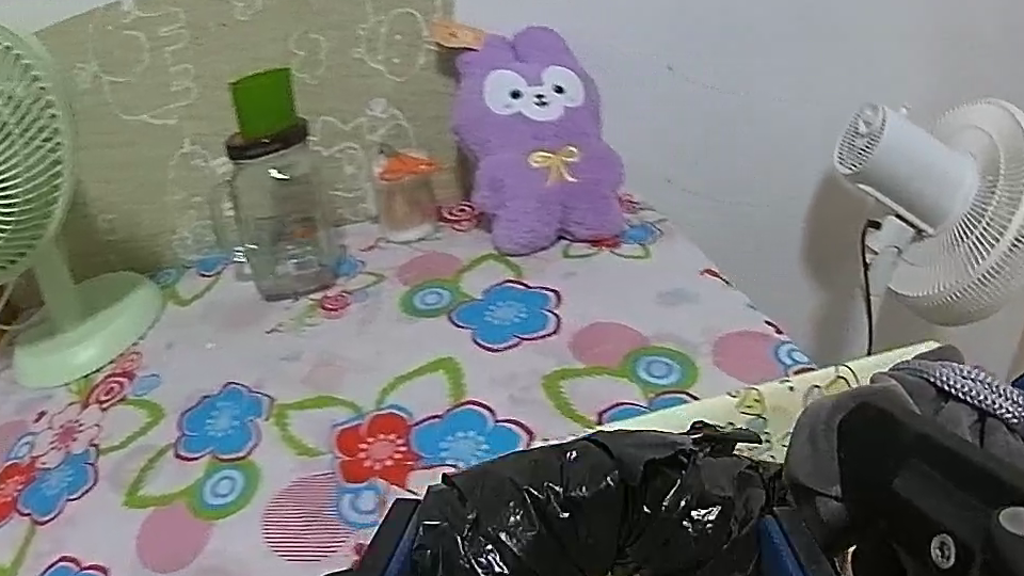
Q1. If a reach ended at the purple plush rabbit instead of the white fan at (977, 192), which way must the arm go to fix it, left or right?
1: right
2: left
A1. 1

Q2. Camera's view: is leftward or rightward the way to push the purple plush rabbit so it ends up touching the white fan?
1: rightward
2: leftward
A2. 1

